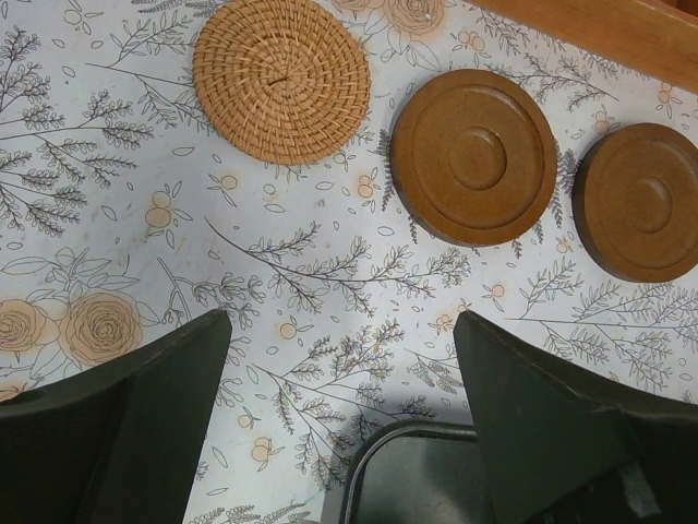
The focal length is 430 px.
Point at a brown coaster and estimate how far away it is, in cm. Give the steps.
Location: (636, 185)
Opposite edges: (635, 124), (635, 280)
Span in the image = 280 - 124 = 156 px
Actual span ≈ 10.5 cm
Depth = focal length * actual span / span in the image = 430 * 10.5 / 156 = 28.9 cm
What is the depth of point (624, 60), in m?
0.29
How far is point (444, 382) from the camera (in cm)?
26.0
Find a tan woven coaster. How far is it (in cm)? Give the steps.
Location: (281, 79)
Opposite edges: (194, 82), (369, 82)
Span in the image = 369 - 194 = 175 px
Actual span ≈ 9.8 cm
Depth = focal length * actual span / span in the image = 430 * 9.8 / 175 = 24.1 cm
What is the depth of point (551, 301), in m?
0.28
